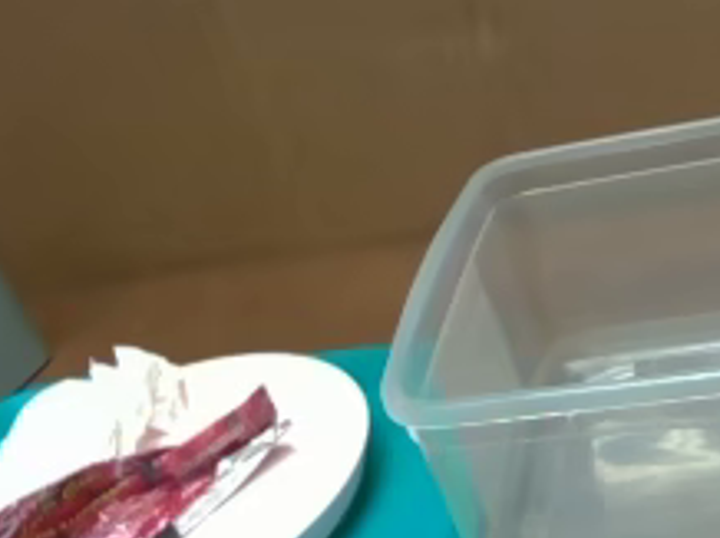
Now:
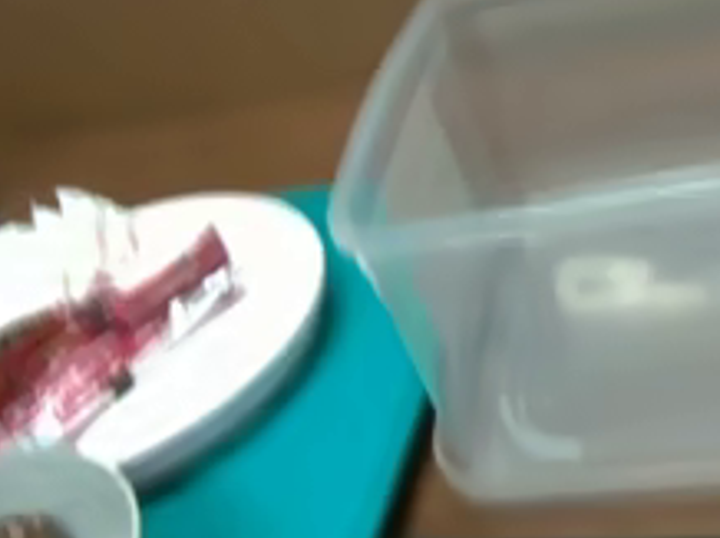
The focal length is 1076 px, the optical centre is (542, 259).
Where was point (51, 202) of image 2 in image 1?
[108, 359]
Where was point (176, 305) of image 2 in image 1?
[225, 462]
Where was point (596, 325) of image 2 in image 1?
[633, 497]
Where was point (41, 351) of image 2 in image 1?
[92, 505]
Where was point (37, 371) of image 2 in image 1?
[88, 524]
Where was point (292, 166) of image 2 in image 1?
[341, 322]
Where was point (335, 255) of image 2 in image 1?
[379, 414]
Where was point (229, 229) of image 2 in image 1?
[278, 388]
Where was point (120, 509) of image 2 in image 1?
out of view
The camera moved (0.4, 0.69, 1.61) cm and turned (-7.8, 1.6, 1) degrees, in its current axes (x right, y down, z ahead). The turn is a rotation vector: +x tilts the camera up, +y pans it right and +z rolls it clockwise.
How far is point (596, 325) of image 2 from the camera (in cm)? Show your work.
Same point in image 1: (633, 497)
Lens distortion: small
Without the rotation = (633, 497) rotated by (7.8, -1.6, -1) degrees = (604, 345)
Parallax in y = 345 − 325 = 20 px
Pixels from centre = 345 − 259 = 86 px
Depth = (focal length × move down − pixels from centre × move ahead) / parallax = (1076 × 0.69 − 86 × 1.61) / 20 = (742.44 − 138.46) / 20 = 603.98 / 20 = 30.2 cm
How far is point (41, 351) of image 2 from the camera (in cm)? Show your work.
Same point in image 1: (92, 505)
Lens distortion: small
Without the rotation = (92, 505) rotated by (7.8, -1.6, -1) degrees = (70, 365)
Parallax in x = 70 − 41 = 29 px
Pixels from centre = 70 − 542 = -472 px
Depth = (focal length × move right − pixels from centre × move ahead) / parallax = (1076 × 0.4 − (-472) × 1.61) / 29 = (430.4 − (-759.92)) / 29 = 1190.32 / 29 = 41.0 cm
